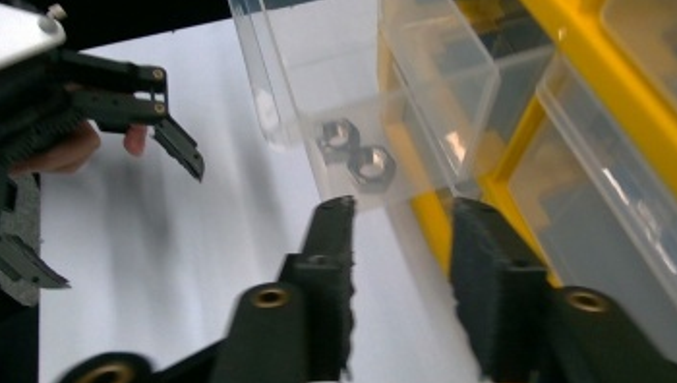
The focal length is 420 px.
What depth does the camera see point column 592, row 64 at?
Approximately 12.0 centimetres

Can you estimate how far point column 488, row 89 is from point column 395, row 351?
Approximately 20.2 centimetres

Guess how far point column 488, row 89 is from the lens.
Approximately 14.4 centimetres

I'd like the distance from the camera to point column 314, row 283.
Approximately 7.5 centimetres

